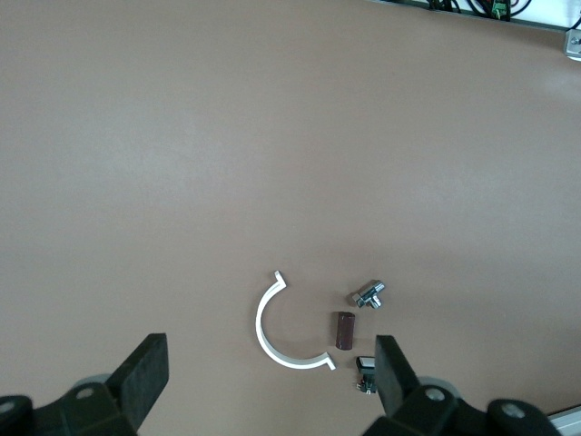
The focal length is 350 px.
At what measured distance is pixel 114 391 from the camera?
0.370 feet

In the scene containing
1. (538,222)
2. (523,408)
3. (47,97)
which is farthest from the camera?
(538,222)

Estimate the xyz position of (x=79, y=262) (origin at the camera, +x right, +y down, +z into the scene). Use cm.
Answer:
(-37.4, 7.2, 61.0)

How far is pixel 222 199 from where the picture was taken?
615 millimetres

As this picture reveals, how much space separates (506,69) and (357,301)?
0.492m

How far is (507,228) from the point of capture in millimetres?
642

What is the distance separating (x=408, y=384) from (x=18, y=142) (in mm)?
720

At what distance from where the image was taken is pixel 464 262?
2.107 ft

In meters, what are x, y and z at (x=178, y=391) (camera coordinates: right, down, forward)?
(-0.208, 0.305, 0.631)

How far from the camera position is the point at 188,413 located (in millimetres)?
634

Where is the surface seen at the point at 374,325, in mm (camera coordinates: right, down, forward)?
(148, 189, 641)

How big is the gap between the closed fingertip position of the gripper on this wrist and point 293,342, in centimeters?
49.7

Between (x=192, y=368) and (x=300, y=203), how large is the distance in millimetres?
354

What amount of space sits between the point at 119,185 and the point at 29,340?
1.037ft

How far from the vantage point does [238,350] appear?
632 millimetres

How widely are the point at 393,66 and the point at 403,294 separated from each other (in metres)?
0.406

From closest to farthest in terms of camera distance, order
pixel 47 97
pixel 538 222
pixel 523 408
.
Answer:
1. pixel 523 408
2. pixel 47 97
3. pixel 538 222

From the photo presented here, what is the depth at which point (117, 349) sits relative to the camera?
0.622 m

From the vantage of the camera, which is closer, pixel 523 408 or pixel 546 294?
pixel 523 408

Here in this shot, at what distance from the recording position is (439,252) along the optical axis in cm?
63.9

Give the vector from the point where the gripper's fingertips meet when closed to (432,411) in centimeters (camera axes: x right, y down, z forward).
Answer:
(4.9, -0.9, -6.7)

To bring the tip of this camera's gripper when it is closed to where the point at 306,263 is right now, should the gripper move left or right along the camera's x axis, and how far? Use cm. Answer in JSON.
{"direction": "right", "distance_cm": 3.3}

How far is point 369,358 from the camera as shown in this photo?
637mm

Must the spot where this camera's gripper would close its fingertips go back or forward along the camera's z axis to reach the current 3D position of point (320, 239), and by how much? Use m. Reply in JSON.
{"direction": "forward", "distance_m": 0.463}

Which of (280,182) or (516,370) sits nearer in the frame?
(280,182)

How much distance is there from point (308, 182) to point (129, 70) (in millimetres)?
359

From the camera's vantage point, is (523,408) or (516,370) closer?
(523,408)
